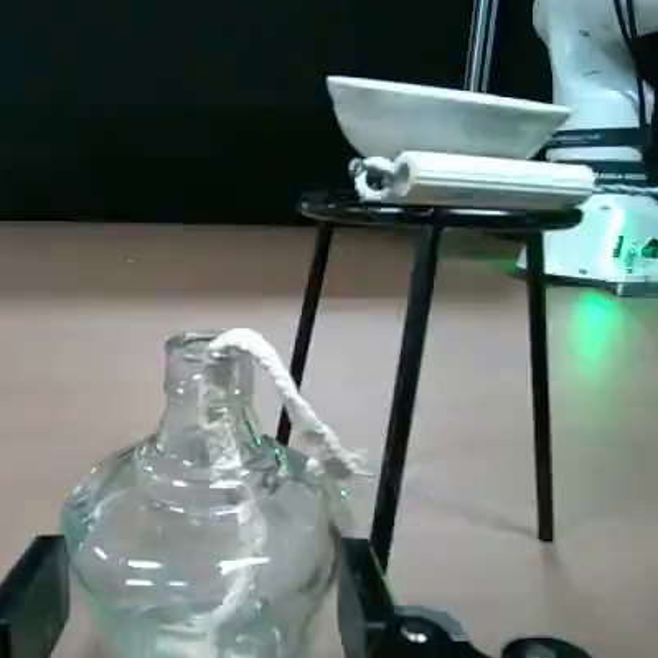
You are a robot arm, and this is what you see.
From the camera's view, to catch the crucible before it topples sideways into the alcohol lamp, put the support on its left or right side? left
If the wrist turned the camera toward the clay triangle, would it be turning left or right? right
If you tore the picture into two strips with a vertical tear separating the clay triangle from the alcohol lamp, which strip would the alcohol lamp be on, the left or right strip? left
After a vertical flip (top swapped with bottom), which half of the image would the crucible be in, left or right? right
